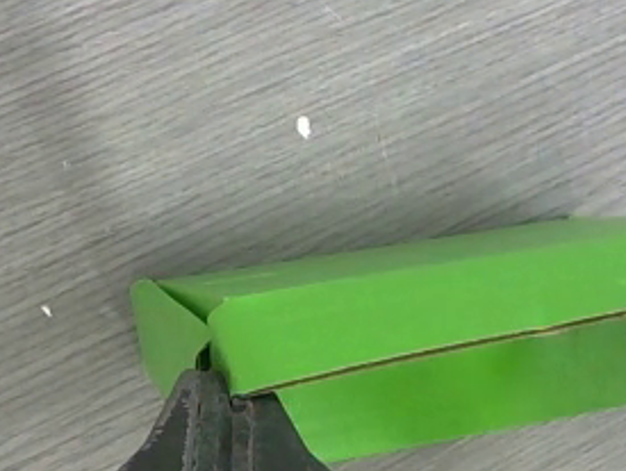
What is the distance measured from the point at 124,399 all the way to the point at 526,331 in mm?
116

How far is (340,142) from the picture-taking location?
23.8 cm

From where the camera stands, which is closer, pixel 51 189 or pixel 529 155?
pixel 51 189

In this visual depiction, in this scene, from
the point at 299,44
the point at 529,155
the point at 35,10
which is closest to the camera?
the point at 35,10

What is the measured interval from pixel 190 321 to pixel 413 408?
0.058m

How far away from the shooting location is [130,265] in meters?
0.222

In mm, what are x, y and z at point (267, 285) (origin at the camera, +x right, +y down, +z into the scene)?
(-9, 9, 164)

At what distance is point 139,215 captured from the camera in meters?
0.222

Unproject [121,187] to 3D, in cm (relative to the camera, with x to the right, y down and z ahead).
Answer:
(-4.8, -1.2, 22.0)

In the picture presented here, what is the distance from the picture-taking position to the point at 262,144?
9.09 inches

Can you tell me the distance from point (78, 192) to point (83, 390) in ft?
0.163

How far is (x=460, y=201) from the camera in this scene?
0.250m

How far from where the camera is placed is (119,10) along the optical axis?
21.7cm

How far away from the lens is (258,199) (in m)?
0.231

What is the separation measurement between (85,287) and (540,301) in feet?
0.379

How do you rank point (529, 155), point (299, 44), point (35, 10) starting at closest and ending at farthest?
point (35, 10), point (299, 44), point (529, 155)

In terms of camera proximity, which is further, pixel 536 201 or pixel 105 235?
pixel 536 201

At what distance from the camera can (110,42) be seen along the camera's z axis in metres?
0.217

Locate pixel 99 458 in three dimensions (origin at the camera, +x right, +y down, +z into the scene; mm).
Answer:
(-55, 57, 223)

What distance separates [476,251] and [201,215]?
78 mm

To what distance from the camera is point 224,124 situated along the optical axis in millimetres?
227

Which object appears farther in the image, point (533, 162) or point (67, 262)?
point (533, 162)

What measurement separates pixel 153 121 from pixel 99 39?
0.023 meters
